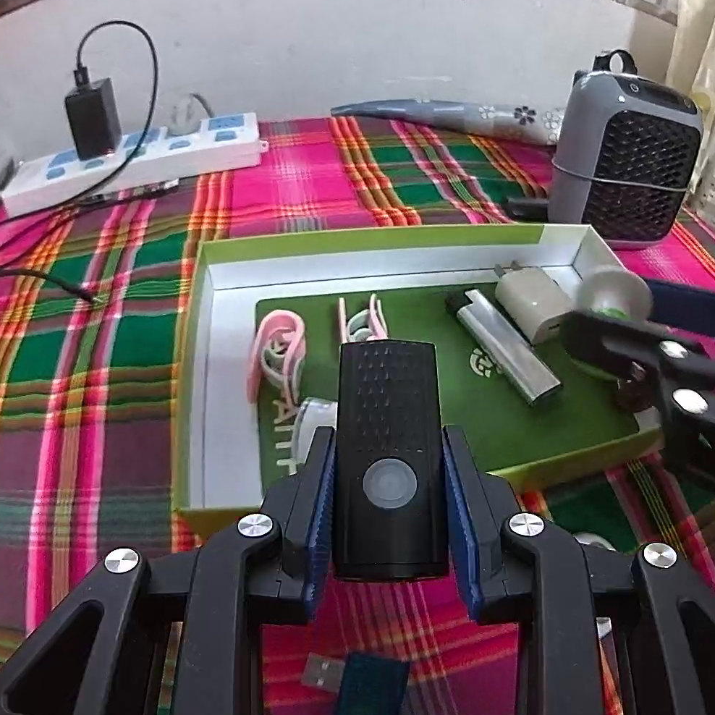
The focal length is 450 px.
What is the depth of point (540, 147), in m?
0.426
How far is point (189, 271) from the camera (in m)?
0.252
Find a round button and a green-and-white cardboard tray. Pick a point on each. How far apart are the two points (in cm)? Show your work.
Round button: at (391, 485), depth ≈ 10.1 cm
Green-and-white cardboard tray: at (212, 354), depth ≈ 21.2 cm
Gap in the image plane ≈ 9.0 cm
Depth gap = 21.2 − 10.1 = 11.1 cm
Distance = √(gap in the image plane² + depth gap²) = √(9.0² + 11.1²) = 14.3 cm
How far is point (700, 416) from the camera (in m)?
0.076
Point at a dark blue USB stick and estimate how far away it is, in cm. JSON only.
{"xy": [360, 705], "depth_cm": 10.3}
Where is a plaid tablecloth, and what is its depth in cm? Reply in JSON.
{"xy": [45, 470], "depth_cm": 15.8}
